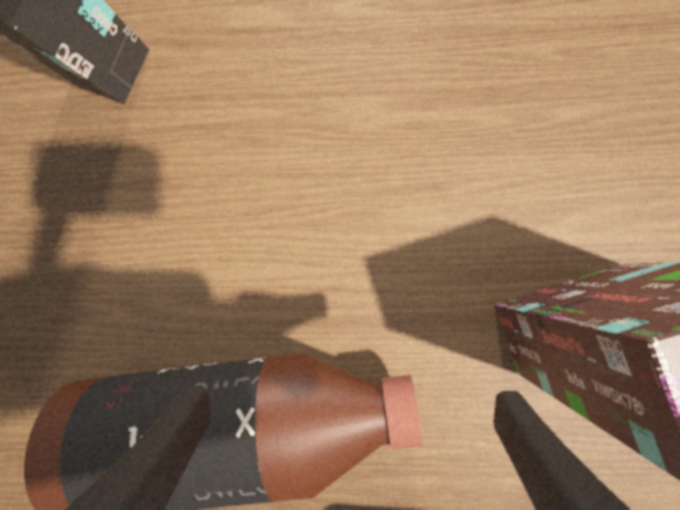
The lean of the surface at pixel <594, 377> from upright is 0°.
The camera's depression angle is 85°.
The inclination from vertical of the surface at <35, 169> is 90°.
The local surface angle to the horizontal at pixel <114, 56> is 90°.
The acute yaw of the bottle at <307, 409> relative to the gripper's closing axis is 8°.
